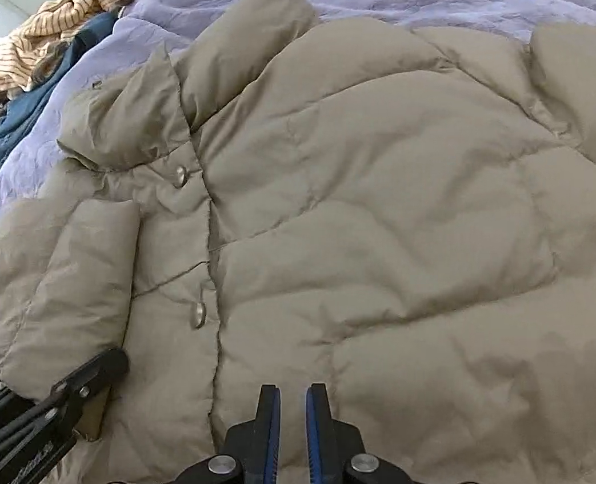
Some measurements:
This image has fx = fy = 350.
Measured from the camera, point (299,79) is 0.19 m away.
Relative to the camera, point (551,256) sits at a depth of 0.11 m.
Point (530,314) has a depth from the camera of 0.10 m.
Along the camera's viewing axis, point (481,234) is 0.12 m out.
Along the camera's viewing axis, point (157,456) is 0.14 m out.
